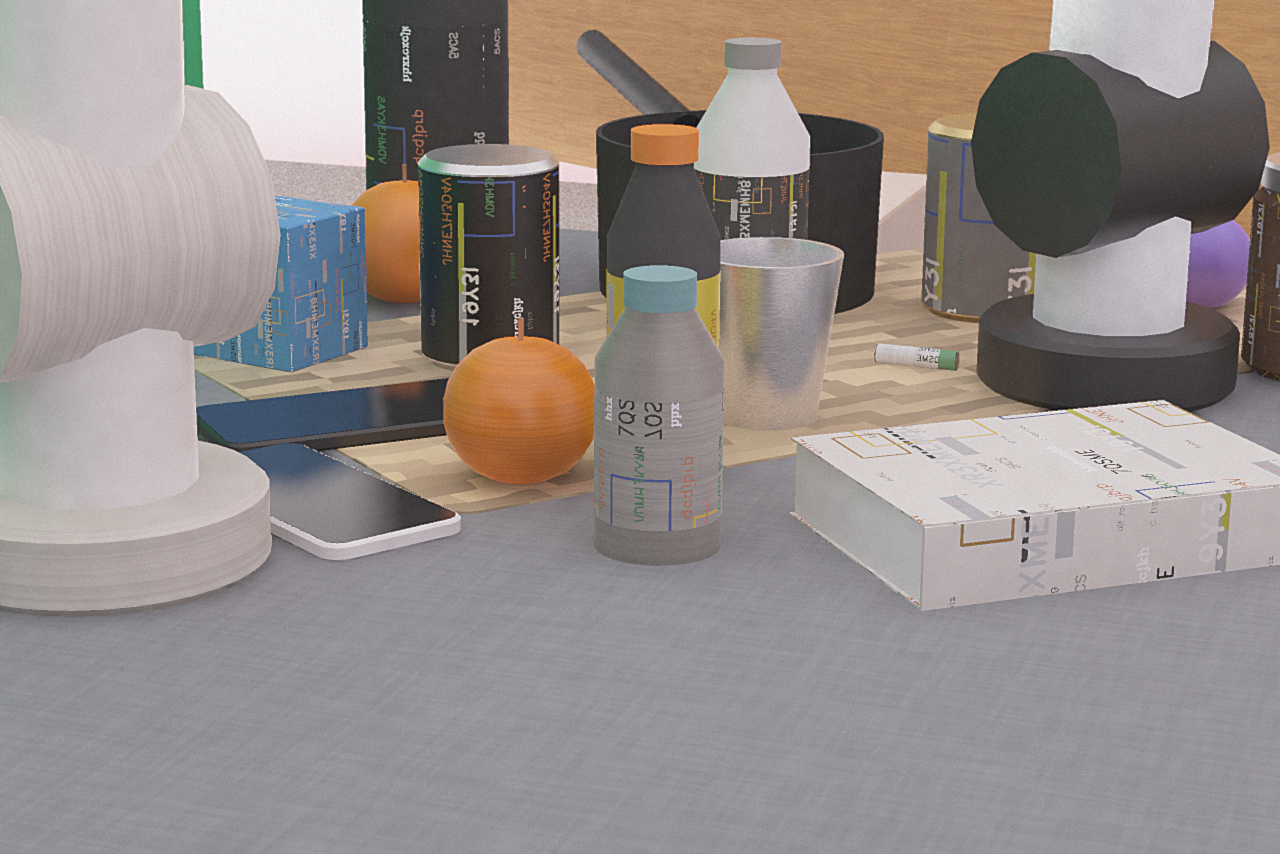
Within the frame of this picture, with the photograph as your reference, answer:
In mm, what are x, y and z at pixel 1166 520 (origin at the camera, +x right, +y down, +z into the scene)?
(212, 38, 1005)

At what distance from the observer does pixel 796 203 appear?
132.9cm

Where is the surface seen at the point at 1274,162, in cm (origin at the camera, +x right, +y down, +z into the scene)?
(32.8, -13.7, 129.2)

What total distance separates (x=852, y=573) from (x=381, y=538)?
194 mm

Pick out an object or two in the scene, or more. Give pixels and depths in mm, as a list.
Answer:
- phone [344,507]: 1067 mm
- can [487,247]: 1284 mm

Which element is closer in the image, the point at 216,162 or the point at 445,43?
the point at 216,162

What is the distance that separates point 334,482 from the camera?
110.1 cm

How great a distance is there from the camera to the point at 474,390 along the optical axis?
1.095 m

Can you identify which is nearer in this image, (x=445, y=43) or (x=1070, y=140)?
(x=1070, y=140)

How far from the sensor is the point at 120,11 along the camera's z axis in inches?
36.50

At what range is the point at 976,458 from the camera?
3.451ft

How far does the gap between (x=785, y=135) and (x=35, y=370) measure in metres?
0.492

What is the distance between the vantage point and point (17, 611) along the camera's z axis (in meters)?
0.962

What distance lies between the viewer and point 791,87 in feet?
19.364

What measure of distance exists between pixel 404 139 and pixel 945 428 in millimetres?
511

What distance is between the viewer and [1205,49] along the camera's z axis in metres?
1.233

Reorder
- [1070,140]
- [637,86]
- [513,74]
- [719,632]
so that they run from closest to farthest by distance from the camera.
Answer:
[719,632] < [1070,140] < [637,86] < [513,74]

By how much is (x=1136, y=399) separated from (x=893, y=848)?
51.1 centimetres
